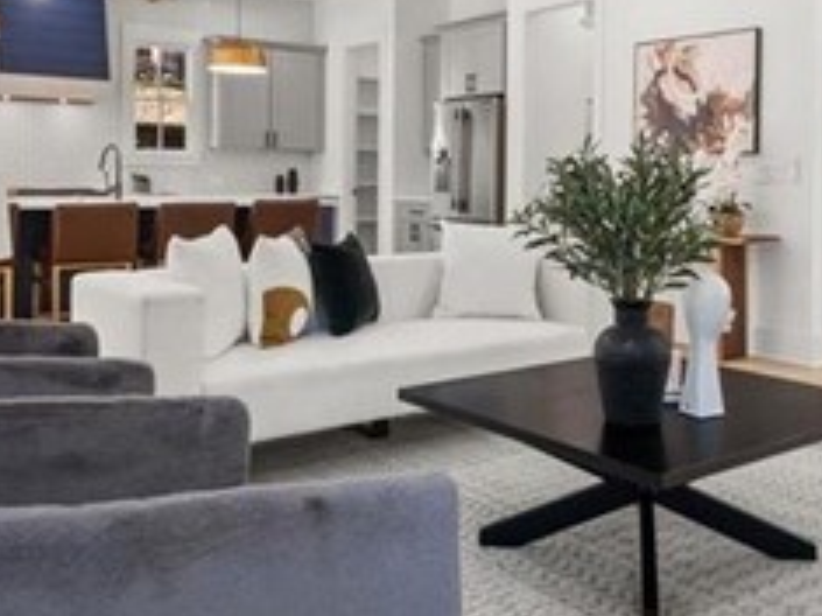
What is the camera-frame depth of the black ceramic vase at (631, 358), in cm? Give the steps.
Edges: (631, 299), (631, 430)
Actual span across the view ~ 35.0 cm
Apparent span = 430 - 299 = 131 px
Focal length ~ 1010 px
Depth = focal length * actual span / apparent span = 1010 * 35.0 / 131 = 269.8 cm
